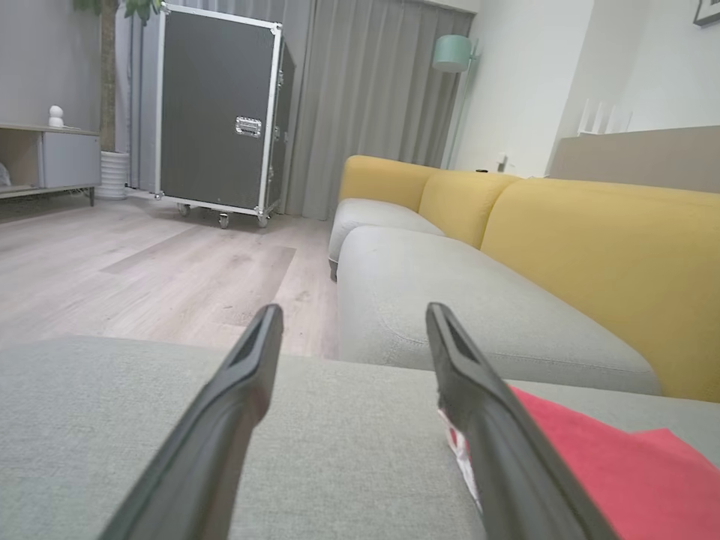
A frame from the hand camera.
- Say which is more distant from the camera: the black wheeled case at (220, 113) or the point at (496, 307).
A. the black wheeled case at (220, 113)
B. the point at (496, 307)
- A. the black wheeled case at (220, 113)
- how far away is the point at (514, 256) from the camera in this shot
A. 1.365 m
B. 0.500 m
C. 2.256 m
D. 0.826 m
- A. 1.365 m
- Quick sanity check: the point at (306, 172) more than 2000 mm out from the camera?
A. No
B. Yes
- B. Yes
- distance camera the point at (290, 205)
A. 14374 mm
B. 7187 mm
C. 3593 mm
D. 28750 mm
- C. 3593 mm
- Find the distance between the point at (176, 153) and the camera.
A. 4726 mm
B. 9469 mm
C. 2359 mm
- C. 2359 mm
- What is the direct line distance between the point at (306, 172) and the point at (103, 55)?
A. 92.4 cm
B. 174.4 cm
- B. 174.4 cm
